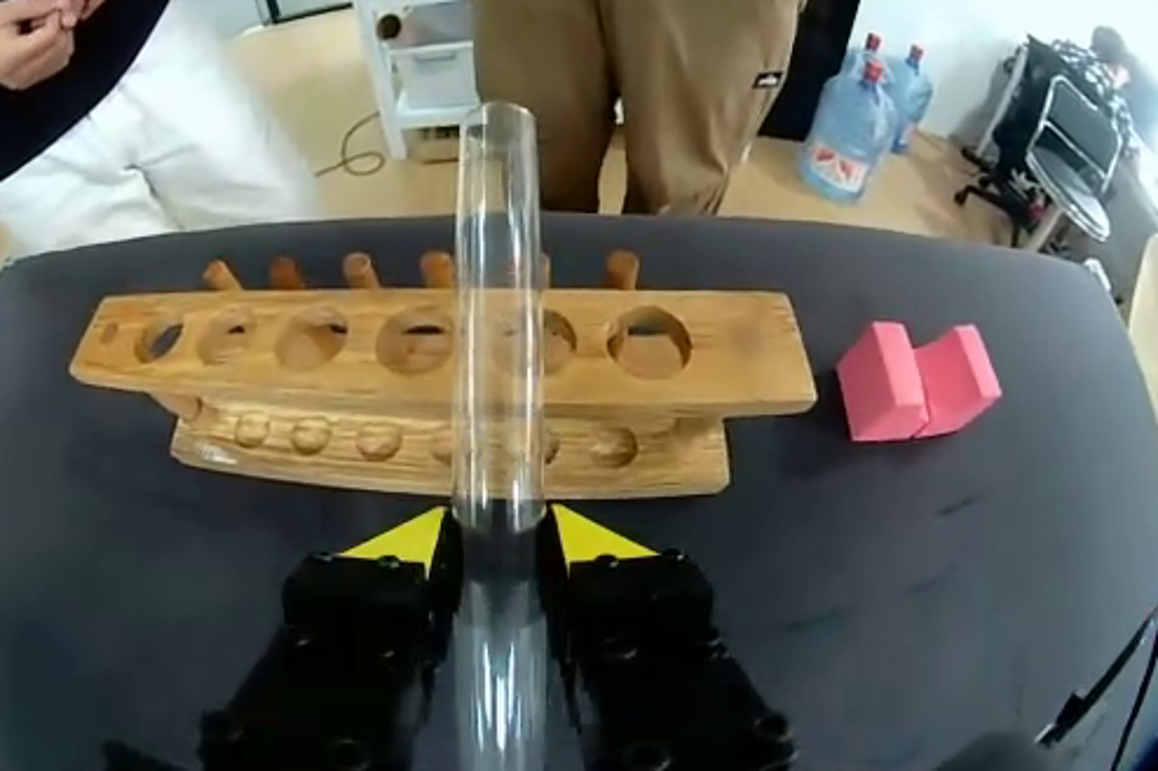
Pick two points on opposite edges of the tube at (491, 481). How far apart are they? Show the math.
Physical span ≈ 1.8 cm
Opposite edges: (453, 482), (540, 481)
Span in the image = √((540 - 453)² + (482 - 481)²) = 87 px
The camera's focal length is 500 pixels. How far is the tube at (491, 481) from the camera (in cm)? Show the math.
Distance from the camera = focal length × physical span / span in the image = 500 × 1.8 / 87 = 10.3 cm
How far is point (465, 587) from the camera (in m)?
0.097
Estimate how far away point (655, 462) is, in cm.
17.2
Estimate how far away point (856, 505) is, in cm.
16.8
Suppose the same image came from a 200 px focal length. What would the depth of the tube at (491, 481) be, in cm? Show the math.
Distance from the camera = focal length × physical span / span in the image = 200 × 1.8 / 87 = 4.1 cm
